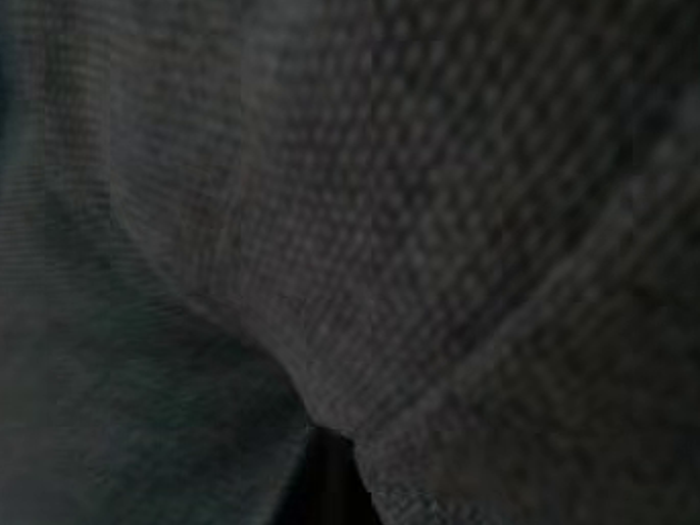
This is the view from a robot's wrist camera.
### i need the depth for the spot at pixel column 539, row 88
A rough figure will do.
8 cm

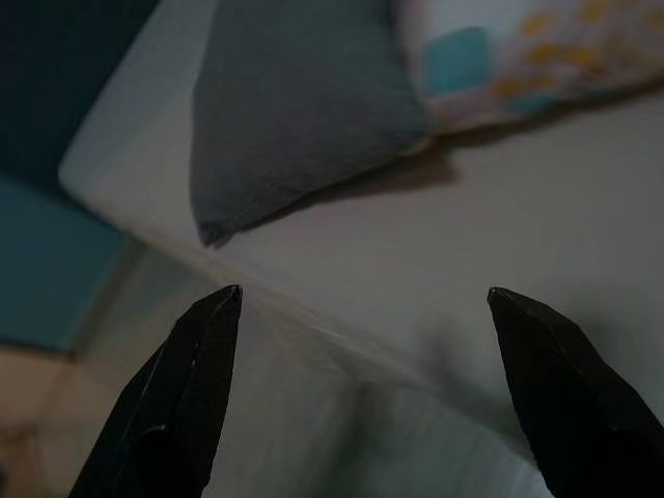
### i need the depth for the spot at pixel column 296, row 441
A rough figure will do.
93 cm

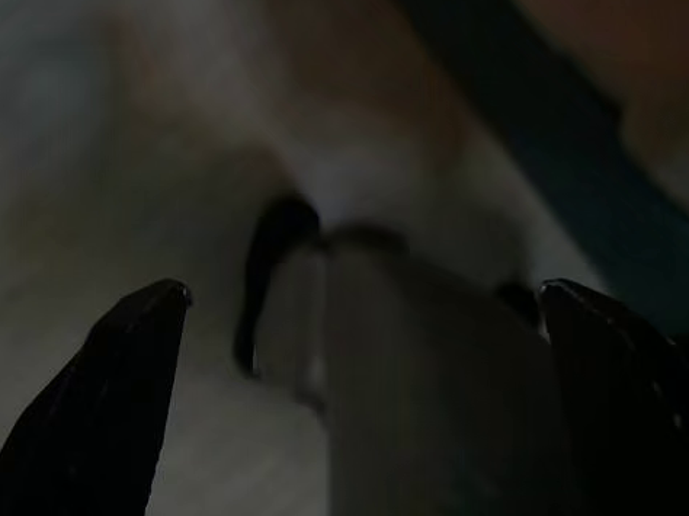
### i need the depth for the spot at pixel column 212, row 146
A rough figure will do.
54 cm

